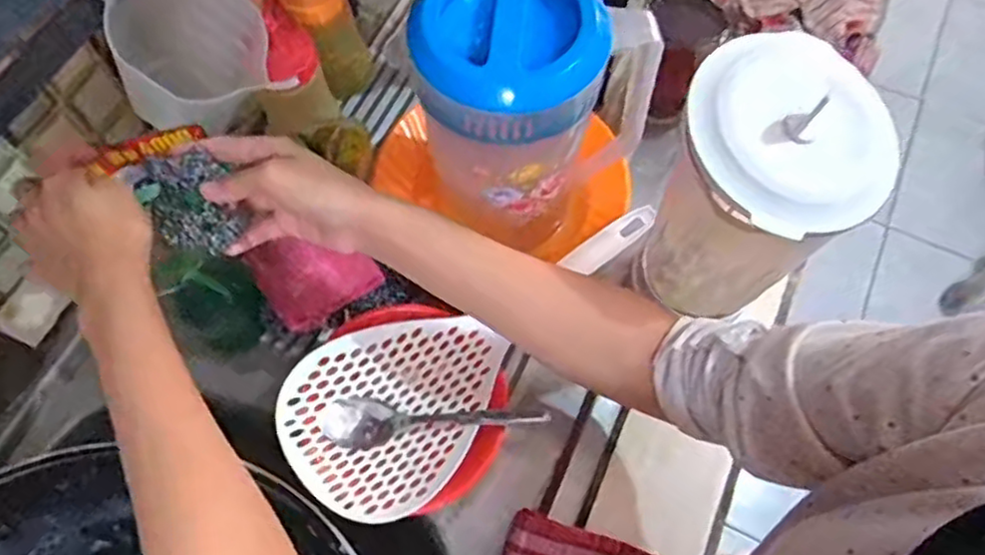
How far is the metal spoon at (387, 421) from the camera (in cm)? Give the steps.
Edge pixels: (330, 405), (548, 421)
True size parallel to the image plane ≈ 15.7 cm
Apparent size = sqrt((548 - 330)^2 + (421 - 405)^2) = 219 px
Focal length ≈ 690 px
Distance = focal length * true size / apparent size = 690 * 15.7 / 219 = 49.5 cm
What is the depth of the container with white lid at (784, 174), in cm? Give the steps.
Edge pixels: (800, 30), (717, 317)
True size parallel to the image plane ≈ 19.2 cm
Apparent size = sqrt((800 - 717)^2 + (317 - 30)^2) = 299 px
Distance = focal length * true size / apparent size = 690 * 19.2 / 299 = 44.3 cm
